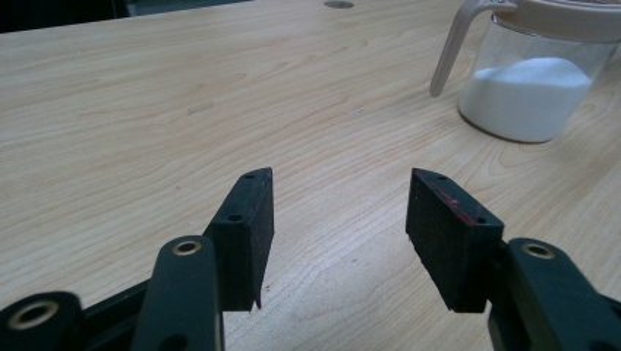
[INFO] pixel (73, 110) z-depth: 24.7 centimetres
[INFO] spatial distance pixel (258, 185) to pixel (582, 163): 24.5 centimetres
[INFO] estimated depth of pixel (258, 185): 9.1 centimetres
